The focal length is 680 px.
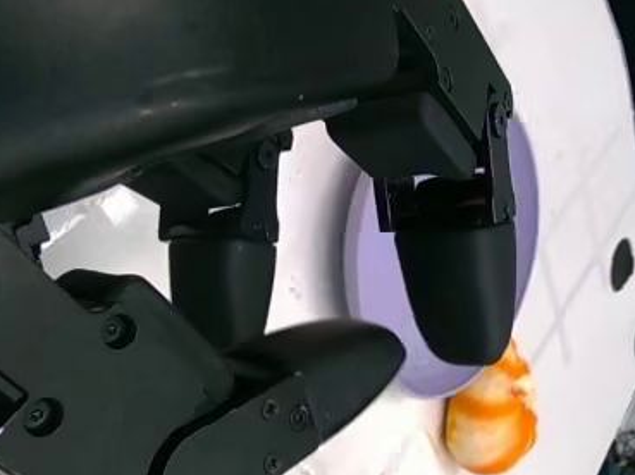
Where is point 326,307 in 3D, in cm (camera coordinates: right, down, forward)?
(0.5, 3.8, 37.4)

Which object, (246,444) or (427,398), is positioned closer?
(246,444)

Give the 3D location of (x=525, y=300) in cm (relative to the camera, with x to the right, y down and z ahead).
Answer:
(17.1, 5.2, 54.4)

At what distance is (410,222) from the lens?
5.59 inches

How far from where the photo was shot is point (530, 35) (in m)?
0.49

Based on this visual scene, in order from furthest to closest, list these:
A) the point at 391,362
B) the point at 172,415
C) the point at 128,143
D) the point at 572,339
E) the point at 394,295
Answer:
the point at 572,339 > the point at 394,295 > the point at 391,362 > the point at 172,415 > the point at 128,143

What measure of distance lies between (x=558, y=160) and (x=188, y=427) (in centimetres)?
51.2

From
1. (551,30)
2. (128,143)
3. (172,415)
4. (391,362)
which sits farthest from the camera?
(551,30)

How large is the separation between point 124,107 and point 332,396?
0.202 feet

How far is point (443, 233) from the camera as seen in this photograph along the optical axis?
5.33 inches

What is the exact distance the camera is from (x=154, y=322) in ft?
0.29

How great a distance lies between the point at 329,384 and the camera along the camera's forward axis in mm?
111

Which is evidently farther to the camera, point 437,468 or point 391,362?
point 437,468

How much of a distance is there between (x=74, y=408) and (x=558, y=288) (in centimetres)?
55.9

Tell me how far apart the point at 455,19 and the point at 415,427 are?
0.37 meters

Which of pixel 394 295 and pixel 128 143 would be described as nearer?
pixel 128 143

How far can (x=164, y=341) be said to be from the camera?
0.09m

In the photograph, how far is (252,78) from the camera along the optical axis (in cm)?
7.6

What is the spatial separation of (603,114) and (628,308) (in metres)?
0.25

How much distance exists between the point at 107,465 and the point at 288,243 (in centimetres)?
26.4

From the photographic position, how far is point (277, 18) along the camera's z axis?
79 mm

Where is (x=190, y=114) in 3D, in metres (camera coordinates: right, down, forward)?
(-0.013, -0.012, 0.071)

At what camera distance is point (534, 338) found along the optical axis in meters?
0.56
